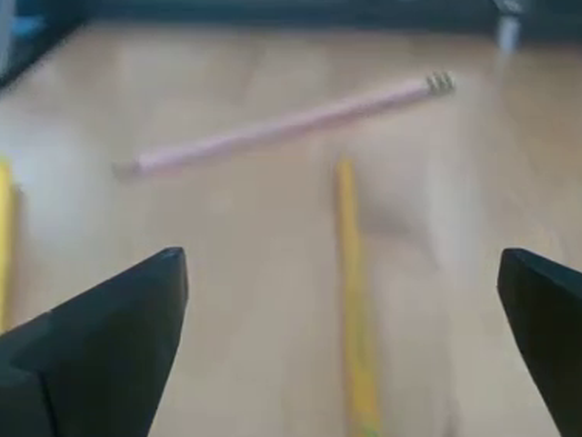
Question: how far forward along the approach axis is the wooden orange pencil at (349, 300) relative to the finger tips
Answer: 0.047 metres

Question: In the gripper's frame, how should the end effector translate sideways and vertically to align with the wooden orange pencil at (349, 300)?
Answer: right by 0.004 metres / down by 0.036 metres

